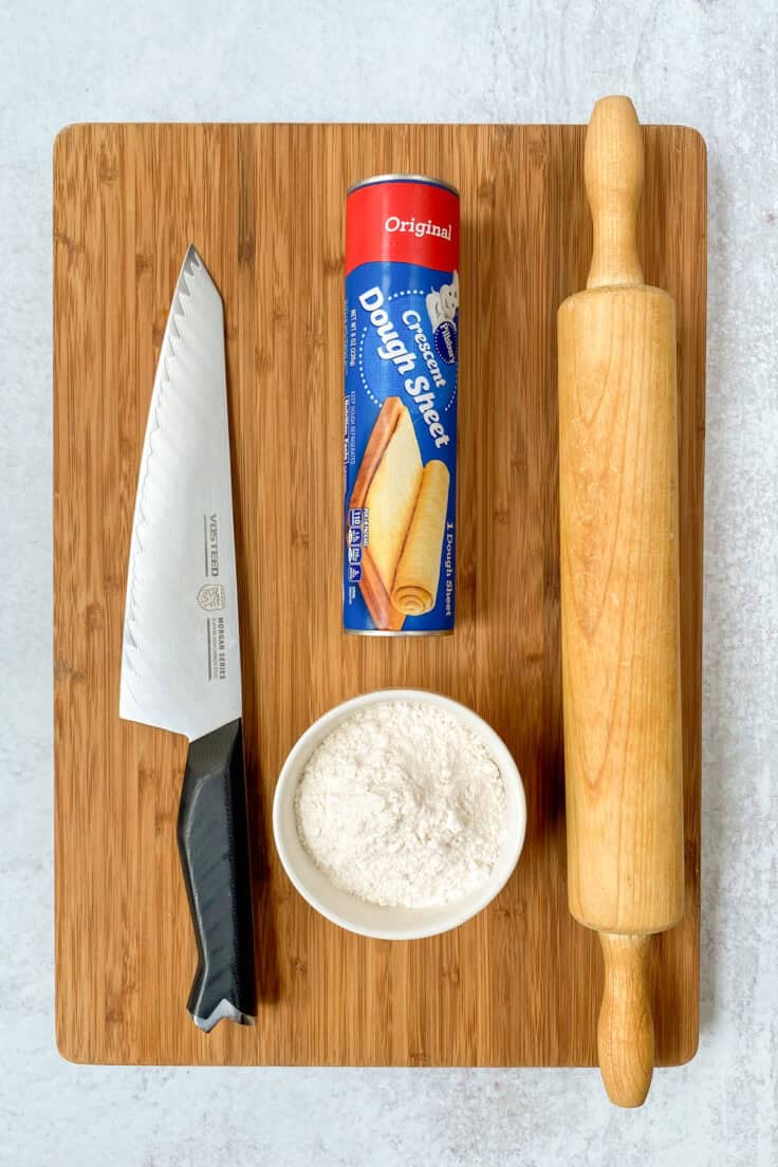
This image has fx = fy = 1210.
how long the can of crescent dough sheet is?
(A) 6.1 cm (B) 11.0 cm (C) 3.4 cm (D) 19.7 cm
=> (D)
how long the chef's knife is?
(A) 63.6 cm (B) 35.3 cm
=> (B)
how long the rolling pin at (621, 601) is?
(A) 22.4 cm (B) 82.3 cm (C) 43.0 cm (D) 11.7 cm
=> (C)
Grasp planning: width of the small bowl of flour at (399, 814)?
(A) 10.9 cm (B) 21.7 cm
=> (A)
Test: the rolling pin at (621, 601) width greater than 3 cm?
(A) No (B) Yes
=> (B)
